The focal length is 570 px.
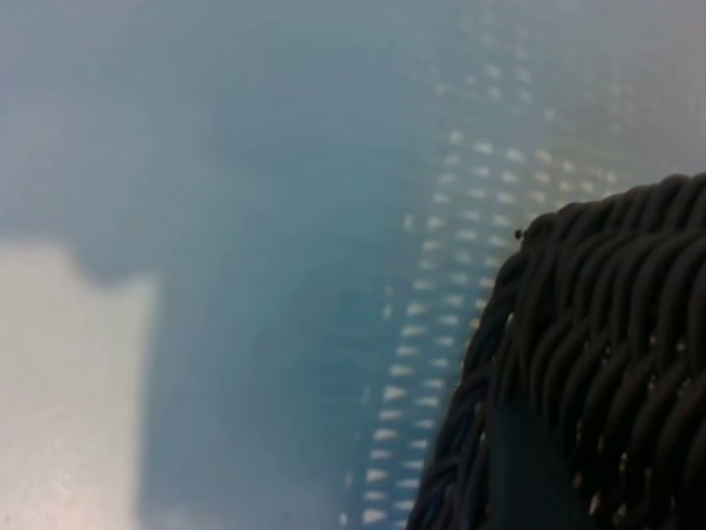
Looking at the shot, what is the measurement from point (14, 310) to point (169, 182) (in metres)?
0.05

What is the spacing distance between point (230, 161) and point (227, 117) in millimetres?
12

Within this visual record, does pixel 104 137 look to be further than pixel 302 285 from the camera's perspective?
No

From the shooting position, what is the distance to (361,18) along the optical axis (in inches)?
6.73

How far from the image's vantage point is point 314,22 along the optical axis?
0.541 feet

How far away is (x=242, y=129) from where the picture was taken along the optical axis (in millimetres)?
161

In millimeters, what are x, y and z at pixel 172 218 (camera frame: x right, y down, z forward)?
(-51, -9, 155)

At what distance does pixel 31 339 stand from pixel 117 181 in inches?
1.76

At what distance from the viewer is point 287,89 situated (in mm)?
164

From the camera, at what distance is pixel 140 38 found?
14.4 cm

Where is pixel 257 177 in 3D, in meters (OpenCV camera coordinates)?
(-0.029, -0.021, 0.164)

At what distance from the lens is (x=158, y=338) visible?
6.23 inches

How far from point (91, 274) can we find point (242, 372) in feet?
0.17

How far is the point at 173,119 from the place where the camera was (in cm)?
15.1

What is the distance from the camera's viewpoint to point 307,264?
0.567ft

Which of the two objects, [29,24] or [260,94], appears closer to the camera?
[29,24]
